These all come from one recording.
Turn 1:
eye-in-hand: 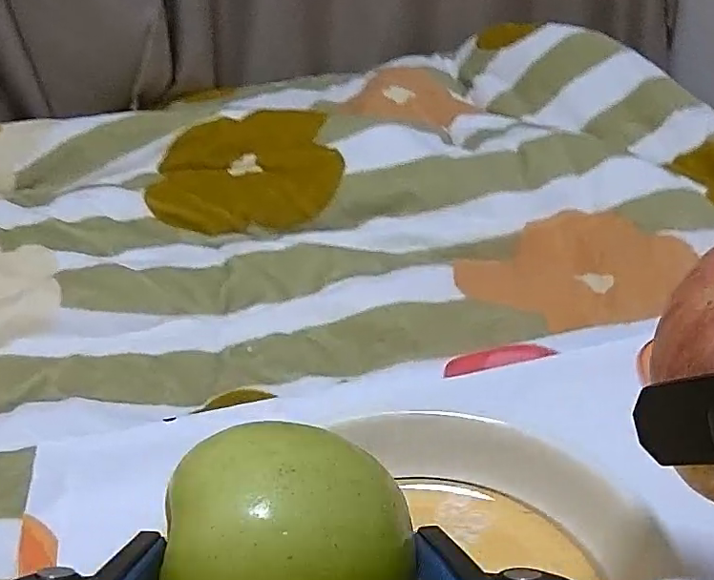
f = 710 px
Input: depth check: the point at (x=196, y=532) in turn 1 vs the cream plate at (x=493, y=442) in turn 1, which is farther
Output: The cream plate at (x=493, y=442) in turn 1.
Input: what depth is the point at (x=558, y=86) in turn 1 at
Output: Roughly 1075 millimeters.
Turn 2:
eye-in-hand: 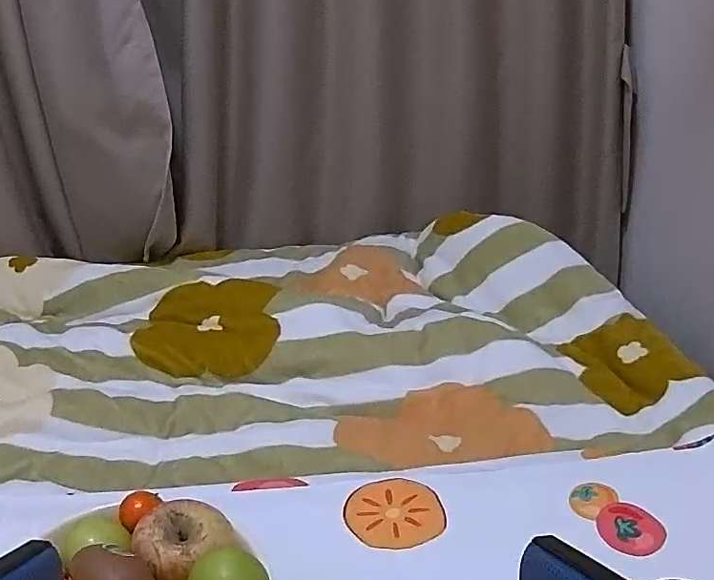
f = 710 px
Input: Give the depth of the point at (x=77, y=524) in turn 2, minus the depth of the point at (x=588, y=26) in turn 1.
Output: -942 millimeters.
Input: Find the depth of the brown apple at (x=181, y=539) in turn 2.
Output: Roughly 443 millimeters.
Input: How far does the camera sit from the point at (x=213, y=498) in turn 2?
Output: Roughly 572 millimeters.
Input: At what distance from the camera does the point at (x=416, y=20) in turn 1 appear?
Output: Roughly 1314 millimeters.
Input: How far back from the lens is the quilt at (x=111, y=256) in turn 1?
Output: Roughly 793 millimeters.
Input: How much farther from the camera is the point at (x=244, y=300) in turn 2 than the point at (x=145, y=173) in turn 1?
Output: 236 millimeters.
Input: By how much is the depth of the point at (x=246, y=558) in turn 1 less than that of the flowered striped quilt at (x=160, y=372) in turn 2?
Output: 970 millimeters.
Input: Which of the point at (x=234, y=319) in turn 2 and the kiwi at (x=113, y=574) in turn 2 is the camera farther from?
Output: The point at (x=234, y=319) in turn 2.
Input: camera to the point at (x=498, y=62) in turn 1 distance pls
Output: Roughly 1150 millimeters.
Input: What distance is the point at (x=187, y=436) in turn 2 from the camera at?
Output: Roughly 953 millimeters.
